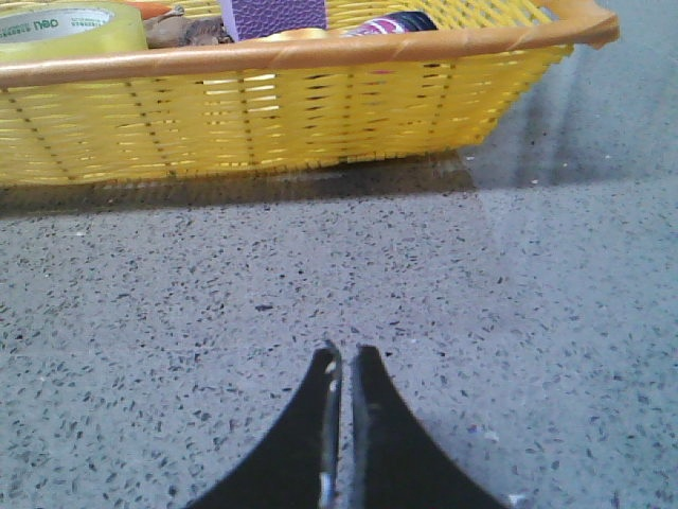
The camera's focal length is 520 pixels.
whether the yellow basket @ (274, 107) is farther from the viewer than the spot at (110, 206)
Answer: No
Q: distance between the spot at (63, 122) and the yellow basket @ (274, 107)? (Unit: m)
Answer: 0.08
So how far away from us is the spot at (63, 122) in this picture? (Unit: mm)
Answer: 210
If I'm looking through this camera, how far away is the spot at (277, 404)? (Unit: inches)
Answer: 6
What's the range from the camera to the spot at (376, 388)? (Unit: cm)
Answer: 9
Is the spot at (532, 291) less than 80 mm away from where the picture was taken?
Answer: No
